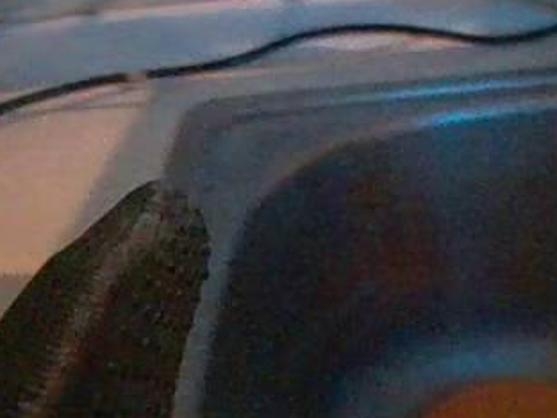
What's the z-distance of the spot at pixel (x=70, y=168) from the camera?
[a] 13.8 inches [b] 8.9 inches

[a] 13.8 inches

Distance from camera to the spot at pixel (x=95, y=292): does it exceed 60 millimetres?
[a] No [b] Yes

[b] Yes

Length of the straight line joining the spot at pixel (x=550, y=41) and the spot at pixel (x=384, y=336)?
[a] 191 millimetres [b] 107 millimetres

[a] 191 millimetres

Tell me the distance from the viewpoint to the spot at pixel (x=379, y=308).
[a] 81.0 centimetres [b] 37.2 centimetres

[b] 37.2 centimetres

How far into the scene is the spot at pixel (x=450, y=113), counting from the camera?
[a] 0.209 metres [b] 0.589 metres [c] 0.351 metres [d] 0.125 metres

[c] 0.351 metres

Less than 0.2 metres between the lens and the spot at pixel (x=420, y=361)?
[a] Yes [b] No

[b] No

